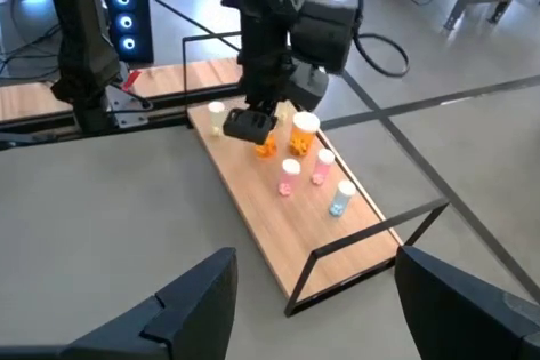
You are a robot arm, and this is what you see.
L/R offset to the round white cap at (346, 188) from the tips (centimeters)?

Right 7.0 cm

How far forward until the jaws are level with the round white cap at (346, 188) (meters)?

0.421 m

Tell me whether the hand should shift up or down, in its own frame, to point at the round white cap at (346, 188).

Down

